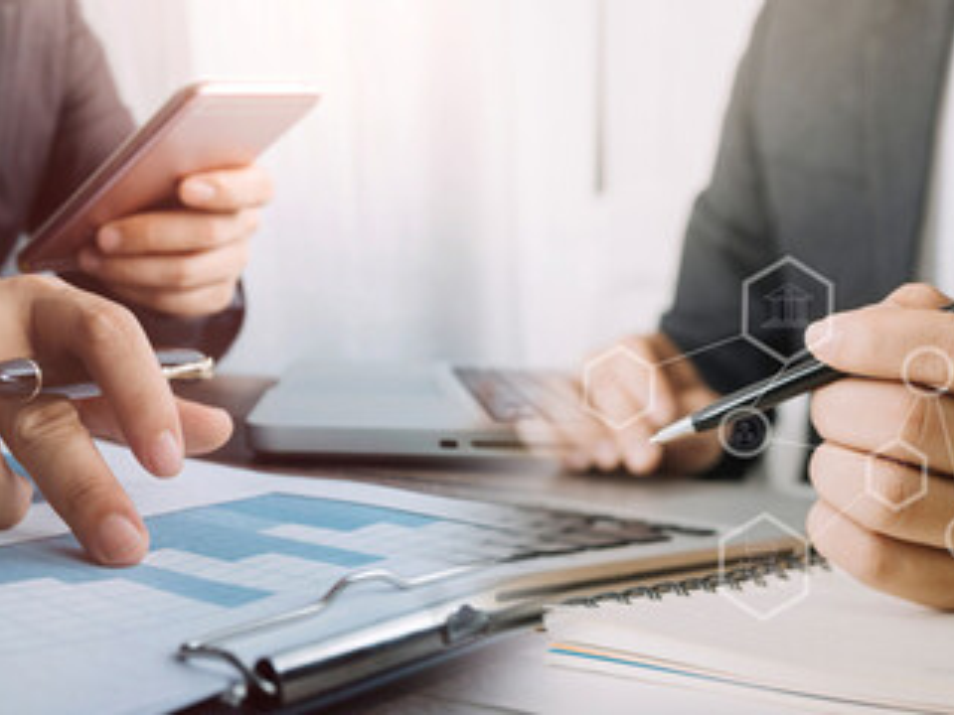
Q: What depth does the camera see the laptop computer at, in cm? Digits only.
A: 64.2
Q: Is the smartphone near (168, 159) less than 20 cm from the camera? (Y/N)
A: N
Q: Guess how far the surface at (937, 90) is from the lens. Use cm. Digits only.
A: 65.8
